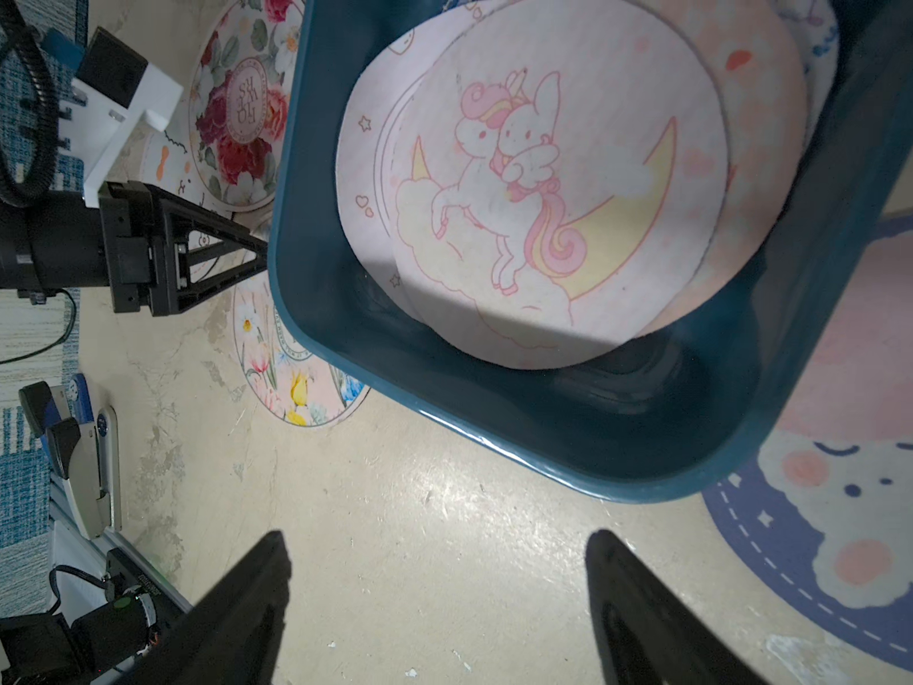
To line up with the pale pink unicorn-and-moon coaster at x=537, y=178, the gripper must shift right.
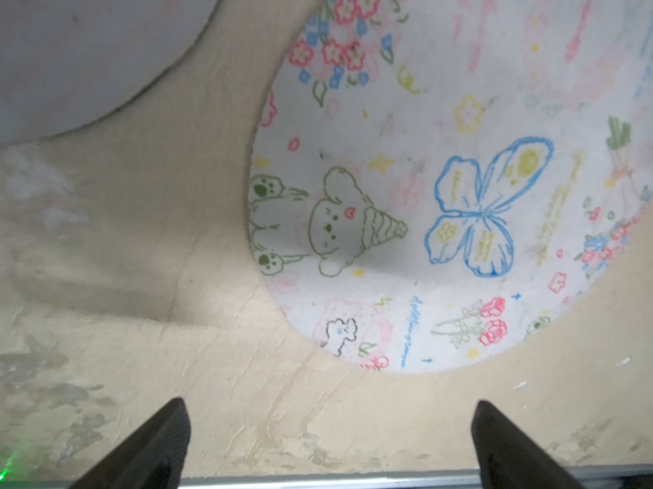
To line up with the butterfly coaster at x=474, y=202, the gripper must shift right.
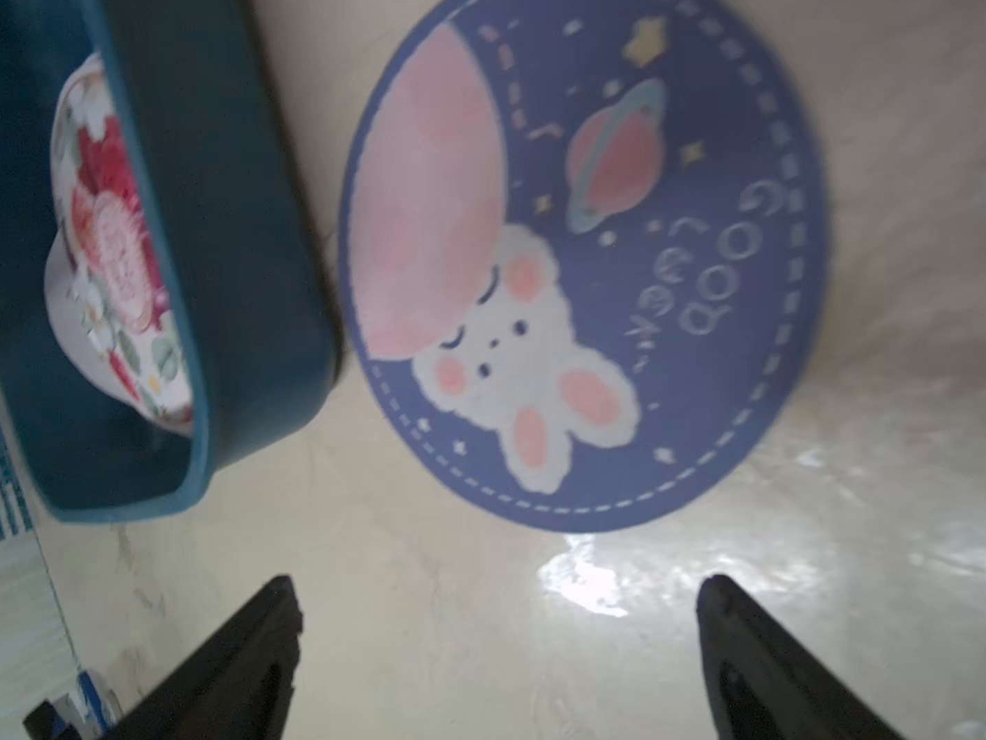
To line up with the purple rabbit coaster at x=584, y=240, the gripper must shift right.
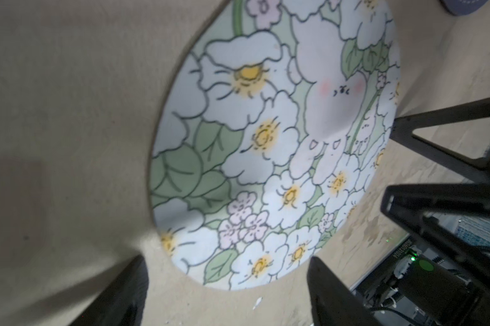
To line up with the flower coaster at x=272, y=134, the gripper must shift right.
